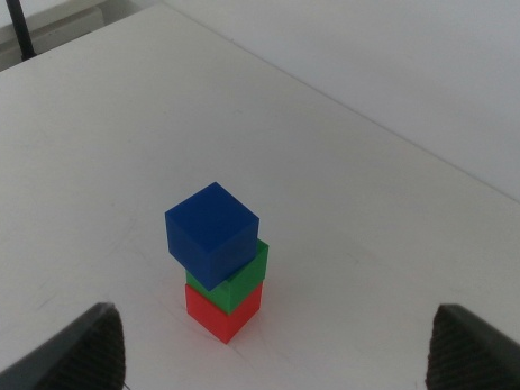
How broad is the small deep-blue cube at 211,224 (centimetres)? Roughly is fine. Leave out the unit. 7
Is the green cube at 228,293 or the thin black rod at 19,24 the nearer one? green cube
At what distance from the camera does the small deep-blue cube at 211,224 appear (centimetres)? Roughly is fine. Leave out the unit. 39
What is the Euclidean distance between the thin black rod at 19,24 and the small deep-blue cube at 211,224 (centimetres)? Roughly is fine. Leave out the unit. 54
